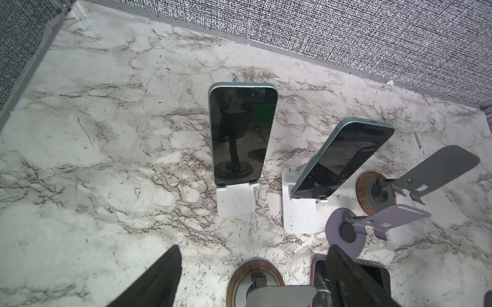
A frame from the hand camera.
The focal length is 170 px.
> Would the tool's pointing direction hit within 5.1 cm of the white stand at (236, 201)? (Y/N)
N
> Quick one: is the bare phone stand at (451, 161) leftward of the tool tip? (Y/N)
N
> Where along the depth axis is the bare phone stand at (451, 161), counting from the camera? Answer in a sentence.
That's 25.1 cm.
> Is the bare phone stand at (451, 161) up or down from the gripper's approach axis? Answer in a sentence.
It's down in the gripper's frame.
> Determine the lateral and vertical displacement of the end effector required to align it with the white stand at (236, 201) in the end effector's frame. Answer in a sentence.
Move 2.5 cm to the left and 11.1 cm down.
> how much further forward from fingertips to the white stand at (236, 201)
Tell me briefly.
Approximately 16.8 cm.
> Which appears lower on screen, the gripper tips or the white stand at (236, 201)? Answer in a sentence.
The gripper tips are lower in the photo.
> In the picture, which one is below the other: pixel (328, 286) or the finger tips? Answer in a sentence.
Pixel (328, 286) appears below the finger tips in the picture.
